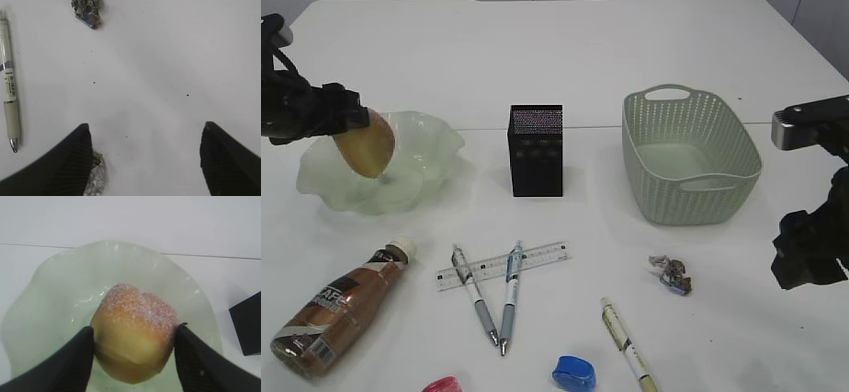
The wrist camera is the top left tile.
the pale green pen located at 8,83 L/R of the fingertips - Left
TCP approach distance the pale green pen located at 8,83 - 114 millimeters
